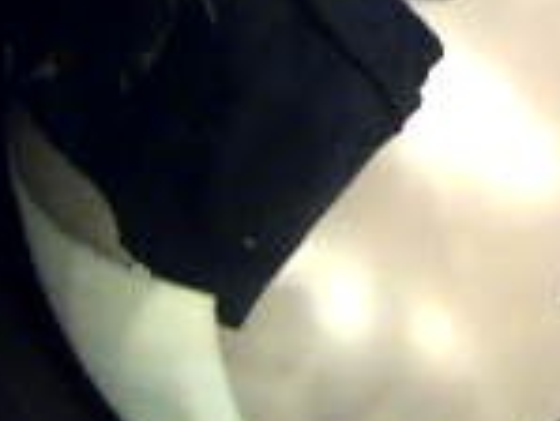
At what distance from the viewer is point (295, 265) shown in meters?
0.225

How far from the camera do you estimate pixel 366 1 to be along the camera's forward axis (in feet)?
0.433

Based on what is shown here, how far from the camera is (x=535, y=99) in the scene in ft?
0.468

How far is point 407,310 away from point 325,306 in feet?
0.204

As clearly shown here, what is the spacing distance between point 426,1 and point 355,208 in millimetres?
151

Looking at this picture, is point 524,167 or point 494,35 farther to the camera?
point 524,167

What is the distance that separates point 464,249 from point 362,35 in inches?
6.72

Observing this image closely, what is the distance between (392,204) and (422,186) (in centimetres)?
2.5

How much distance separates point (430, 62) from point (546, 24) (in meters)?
0.121

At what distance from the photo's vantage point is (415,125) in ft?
0.569

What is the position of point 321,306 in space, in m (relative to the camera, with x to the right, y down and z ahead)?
(0.023, 0.070, 0.235)

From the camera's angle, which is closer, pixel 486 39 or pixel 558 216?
pixel 486 39

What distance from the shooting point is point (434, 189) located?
186 mm

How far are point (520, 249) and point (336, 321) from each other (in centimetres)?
16.0

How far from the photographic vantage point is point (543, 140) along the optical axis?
0.500 ft

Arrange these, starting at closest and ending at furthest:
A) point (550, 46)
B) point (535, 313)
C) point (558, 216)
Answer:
point (550, 46)
point (558, 216)
point (535, 313)

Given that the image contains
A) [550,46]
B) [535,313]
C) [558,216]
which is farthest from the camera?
[535,313]

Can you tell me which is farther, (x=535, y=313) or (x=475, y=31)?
(x=535, y=313)

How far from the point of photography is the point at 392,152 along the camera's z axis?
0.601 ft

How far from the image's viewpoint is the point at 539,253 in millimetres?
188

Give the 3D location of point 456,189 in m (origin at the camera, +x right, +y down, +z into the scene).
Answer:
(0.118, -0.009, 0.182)

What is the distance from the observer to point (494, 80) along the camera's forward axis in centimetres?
14.7

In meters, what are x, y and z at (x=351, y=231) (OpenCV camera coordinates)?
(0.046, 0.014, 0.208)
